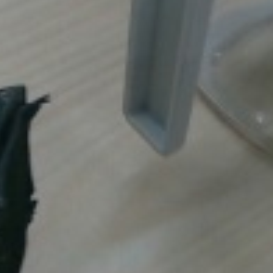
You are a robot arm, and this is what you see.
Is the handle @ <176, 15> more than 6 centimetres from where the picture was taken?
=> Yes.
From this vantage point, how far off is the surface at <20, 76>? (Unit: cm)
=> 22.5
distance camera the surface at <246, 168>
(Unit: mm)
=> 201
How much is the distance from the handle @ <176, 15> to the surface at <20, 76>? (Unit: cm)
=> 9.4
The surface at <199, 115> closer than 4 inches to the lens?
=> No.
